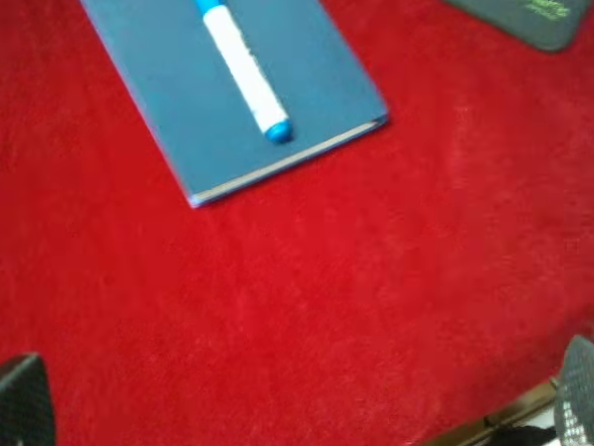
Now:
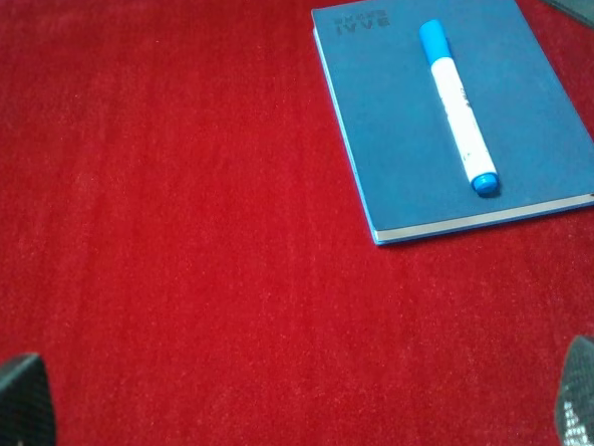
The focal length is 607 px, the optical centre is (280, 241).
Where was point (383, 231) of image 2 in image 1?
[199, 193]
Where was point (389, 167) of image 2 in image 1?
[191, 126]
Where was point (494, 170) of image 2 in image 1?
[285, 116]
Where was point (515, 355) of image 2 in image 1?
on the gripper
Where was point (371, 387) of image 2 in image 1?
[218, 338]
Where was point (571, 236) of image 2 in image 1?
[362, 161]
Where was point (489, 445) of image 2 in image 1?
[324, 360]
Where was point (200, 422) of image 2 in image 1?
[65, 416]
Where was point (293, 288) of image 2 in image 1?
[125, 265]
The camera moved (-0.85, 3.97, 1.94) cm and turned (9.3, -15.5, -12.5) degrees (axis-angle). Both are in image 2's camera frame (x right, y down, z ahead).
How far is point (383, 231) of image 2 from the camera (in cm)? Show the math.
Match in image 1: (199, 193)
Lens distortion: small
With the camera's turn undone = (199, 193) rotated by (-9.3, 15.5, 12.5) degrees = (365, 293)
Shift in y = 293 - 231 = 62 px
Pixels from centre = 293 - 241 = 52 px
Depth = (focal length * move down - pixels from centre * move ahead) / shift = (607 * 3.97 - 52 * 1.94) / 62 = (2409.79 - 100.88) / 62 = 2308.91 / 62 = 37.2 cm
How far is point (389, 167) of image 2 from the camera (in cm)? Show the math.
Match in image 1: (191, 126)
Lens distortion: small
With the camera's turn undone = (191, 126) rotated by (-9.3, 15.5, 12.5) degrees = (371, 227)
Shift in y = 227 - 167 = 60 px
Pixels from centre = 227 - 241 = -14 px
Depth = (focal length * move down - pixels from centre * move ahead) / shift = (607 * 3.97 - (-14) * 1.94) / 60 = (2409.79 - (-27.16)) / 60 = 2436.95 / 60 = 40.6 cm
